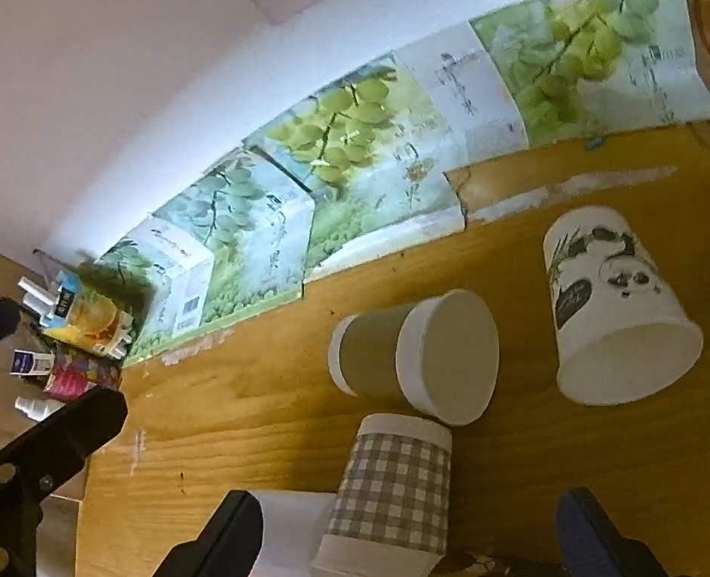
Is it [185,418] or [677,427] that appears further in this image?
[185,418]

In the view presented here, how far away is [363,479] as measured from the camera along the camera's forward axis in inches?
8.28

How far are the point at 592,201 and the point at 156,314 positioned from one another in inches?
20.29

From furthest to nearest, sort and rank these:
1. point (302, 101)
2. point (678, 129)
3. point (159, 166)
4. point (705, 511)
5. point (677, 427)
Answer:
1. point (159, 166)
2. point (302, 101)
3. point (678, 129)
4. point (677, 427)
5. point (705, 511)

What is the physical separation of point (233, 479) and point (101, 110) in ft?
1.123

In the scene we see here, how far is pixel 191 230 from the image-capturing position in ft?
1.636

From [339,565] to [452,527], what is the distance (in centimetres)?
7.7

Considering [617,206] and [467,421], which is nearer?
[467,421]

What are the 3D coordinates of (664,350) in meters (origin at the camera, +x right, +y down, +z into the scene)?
(0.138, 0.023, 0.173)

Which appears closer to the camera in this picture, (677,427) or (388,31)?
(677,427)

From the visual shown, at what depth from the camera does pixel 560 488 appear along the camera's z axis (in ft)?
0.671

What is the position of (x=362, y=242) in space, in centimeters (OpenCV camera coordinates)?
(0.6, -3.7, 37.4)

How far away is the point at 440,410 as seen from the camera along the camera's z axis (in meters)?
0.222

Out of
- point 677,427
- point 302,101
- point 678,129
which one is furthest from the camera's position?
point 302,101

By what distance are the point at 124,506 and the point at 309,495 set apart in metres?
0.334

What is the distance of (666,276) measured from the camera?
0.726 ft

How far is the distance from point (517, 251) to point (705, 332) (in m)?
0.131

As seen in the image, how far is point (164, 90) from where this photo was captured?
13.31 inches

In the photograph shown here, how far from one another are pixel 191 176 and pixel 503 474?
0.374 m

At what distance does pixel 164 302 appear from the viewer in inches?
22.28

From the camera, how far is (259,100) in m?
0.351

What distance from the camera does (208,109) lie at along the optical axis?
0.359 meters

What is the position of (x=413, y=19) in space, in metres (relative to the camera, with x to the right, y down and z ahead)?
(0.033, -0.189, 0.281)
